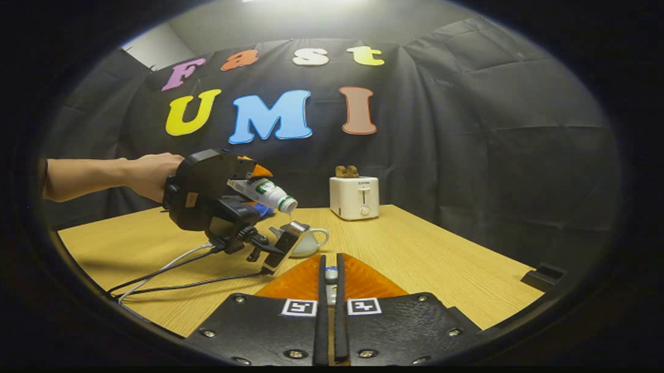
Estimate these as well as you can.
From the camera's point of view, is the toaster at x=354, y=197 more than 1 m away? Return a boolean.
false

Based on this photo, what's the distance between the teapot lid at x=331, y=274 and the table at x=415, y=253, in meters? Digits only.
0.277

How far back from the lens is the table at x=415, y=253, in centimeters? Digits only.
31.1

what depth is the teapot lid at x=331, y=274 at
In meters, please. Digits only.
0.105

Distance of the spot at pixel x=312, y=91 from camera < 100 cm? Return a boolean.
true

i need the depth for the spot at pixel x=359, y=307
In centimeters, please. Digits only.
6.1

